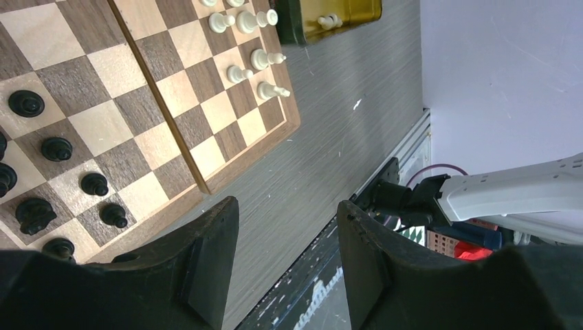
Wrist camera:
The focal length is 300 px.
### How far should you strafe to line up with the board at (207, 114)? Give it in metres. Reply in plain English.
Just about 0.072 m left.

